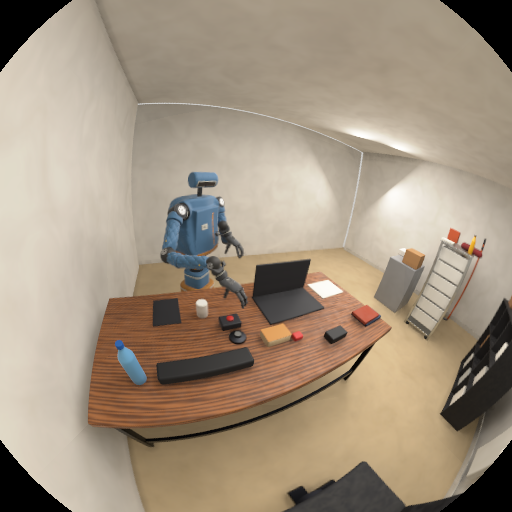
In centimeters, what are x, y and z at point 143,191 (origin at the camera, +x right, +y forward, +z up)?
(-176.1, 249.4, 101.0)

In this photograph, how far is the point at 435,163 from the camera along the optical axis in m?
2.192

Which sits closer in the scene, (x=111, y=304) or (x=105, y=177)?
(x=111, y=304)

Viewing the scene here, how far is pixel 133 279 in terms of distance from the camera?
2.345 m

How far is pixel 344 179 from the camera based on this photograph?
401.0 centimetres

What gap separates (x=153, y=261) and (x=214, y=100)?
2824 mm

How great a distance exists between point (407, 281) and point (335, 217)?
2.597 meters

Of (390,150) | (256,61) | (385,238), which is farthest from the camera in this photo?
(385,238)

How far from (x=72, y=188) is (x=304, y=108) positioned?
9.296ft

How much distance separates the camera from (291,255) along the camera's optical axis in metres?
4.044

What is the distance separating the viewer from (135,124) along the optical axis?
196.6cm

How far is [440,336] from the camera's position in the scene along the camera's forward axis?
1785 millimetres

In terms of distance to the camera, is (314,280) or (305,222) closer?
(314,280)

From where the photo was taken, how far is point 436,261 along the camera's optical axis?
172.8 centimetres

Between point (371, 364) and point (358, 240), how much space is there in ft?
11.534

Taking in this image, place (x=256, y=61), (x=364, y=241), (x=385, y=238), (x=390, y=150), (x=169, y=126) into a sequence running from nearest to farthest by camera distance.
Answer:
(x=256, y=61), (x=169, y=126), (x=390, y=150), (x=385, y=238), (x=364, y=241)

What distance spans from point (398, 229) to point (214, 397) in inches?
172.86

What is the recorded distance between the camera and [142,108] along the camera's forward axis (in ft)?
6.192

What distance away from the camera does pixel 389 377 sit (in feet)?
4.472

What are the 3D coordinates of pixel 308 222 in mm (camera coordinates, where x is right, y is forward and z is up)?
(1175, 4094, 750)

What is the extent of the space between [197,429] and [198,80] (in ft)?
10.740

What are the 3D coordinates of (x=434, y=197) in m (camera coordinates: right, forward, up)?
(3.471, 2.400, 1.137)

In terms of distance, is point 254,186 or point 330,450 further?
point 254,186
